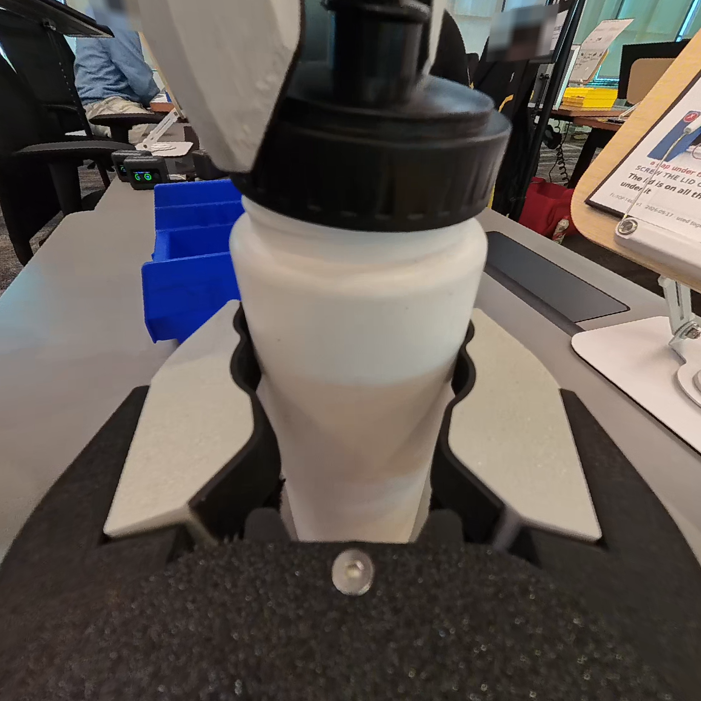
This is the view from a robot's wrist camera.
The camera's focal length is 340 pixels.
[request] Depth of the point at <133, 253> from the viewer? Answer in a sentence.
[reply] Measured from the camera, the point at <133, 253> is 48.1cm away.
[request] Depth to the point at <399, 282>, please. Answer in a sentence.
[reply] From the lens, the point at <399, 282> is about 7.3cm away.
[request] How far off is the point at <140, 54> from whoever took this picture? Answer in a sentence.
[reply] Along the camera's viewing axis, the point at <140, 54> is 165.4cm out.
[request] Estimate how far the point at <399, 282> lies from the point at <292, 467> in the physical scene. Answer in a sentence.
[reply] The point at <399, 282> lies at a distance from the point at <292, 467> of about 8.6cm.
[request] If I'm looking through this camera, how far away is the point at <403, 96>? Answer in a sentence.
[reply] The point at <403, 96> is at a depth of 6.2cm.
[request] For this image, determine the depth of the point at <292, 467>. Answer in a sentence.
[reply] Along the camera's viewing axis, the point at <292, 467> is 12.9cm out.
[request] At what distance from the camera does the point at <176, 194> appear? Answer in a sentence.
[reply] Looking through the camera, the point at <176, 194> is about 40.6cm away.
